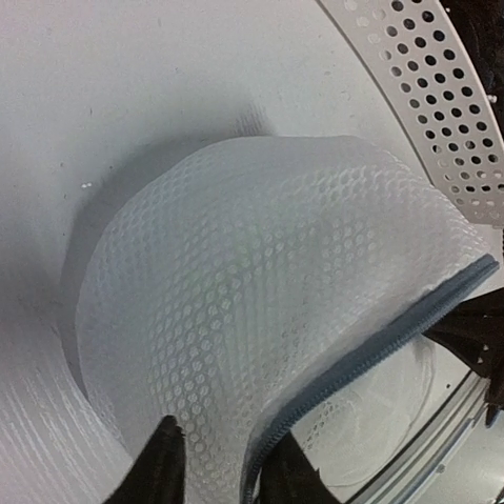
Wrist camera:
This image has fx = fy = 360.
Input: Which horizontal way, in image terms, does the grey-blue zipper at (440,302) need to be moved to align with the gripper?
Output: Left.
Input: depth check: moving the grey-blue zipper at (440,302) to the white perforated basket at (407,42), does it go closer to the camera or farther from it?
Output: Farther.
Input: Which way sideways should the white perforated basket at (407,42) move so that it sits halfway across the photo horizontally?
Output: Left.
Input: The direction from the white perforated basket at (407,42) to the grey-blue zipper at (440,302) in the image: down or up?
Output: Down.
